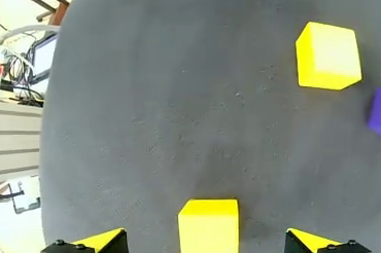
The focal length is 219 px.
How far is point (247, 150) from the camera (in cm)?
12.6
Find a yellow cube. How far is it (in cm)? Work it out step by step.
Pixel: (208, 232)
Edges: (179, 232), (239, 232)
Apparent size = 239 - 179 = 60 px
True size ≈ 2.9 cm
Depth = focal length * true size / apparent size = 219 * 2.9 / 60 = 10.6 cm
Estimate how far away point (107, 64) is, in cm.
13.2
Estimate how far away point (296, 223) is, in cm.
12.5
